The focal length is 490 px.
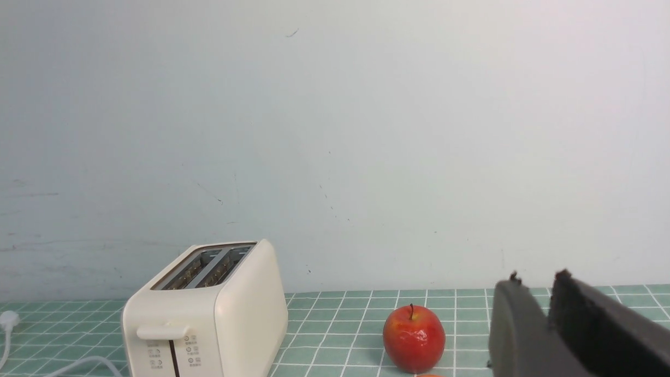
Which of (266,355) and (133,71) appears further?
(133,71)

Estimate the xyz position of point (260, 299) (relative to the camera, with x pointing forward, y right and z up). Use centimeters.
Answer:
(64.7, -9.7, -14.5)

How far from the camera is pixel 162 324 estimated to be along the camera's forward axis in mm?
536

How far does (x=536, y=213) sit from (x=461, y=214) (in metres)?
0.118

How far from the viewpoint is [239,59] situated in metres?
0.836

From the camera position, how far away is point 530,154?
776 millimetres

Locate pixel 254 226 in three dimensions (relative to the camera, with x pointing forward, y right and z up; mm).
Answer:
(924, -150, -71)

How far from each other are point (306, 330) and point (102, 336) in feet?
1.236

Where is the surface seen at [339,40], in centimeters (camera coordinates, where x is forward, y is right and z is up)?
(78.9, 0.8, 23.5)

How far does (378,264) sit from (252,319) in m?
0.335

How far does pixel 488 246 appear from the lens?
2.743 ft

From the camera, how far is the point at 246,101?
0.854 metres

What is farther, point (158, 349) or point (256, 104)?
point (256, 104)

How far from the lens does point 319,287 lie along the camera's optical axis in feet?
3.055

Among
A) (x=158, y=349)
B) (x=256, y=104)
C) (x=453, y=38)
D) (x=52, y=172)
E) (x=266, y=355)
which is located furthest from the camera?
(x=52, y=172)

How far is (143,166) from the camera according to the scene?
3.086ft

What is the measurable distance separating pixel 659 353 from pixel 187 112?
0.880 metres

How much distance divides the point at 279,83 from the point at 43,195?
561 millimetres

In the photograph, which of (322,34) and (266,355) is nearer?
(266,355)

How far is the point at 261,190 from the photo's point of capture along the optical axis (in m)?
0.898

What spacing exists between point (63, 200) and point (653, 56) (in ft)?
3.491

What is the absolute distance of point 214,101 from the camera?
869 millimetres

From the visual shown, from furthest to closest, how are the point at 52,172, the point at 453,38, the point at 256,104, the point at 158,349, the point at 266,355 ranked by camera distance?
1. the point at 52,172
2. the point at 256,104
3. the point at 453,38
4. the point at 266,355
5. the point at 158,349
